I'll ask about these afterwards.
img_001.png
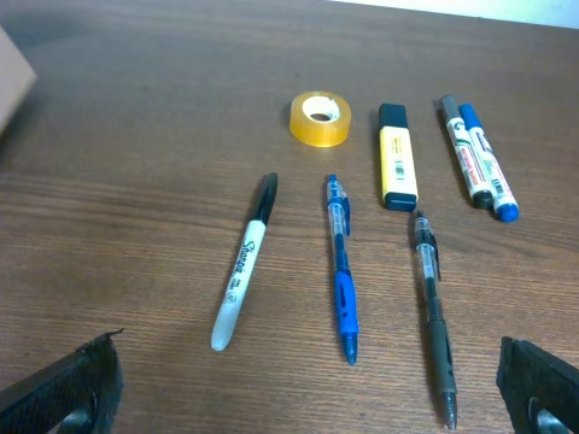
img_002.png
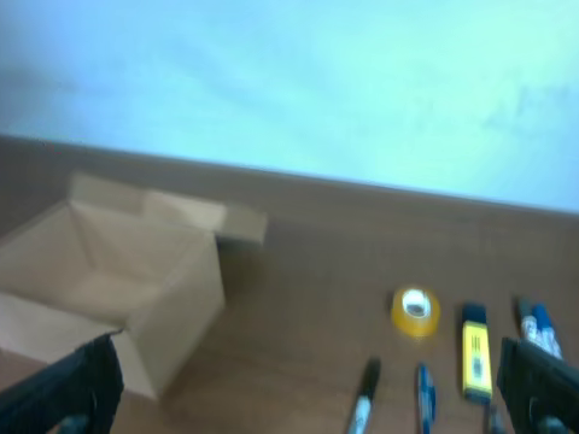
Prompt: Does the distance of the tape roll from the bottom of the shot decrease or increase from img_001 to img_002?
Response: decrease

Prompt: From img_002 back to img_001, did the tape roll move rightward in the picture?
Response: no

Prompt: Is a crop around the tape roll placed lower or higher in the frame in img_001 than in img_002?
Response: higher

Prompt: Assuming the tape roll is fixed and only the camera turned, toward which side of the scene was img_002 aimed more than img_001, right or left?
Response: left

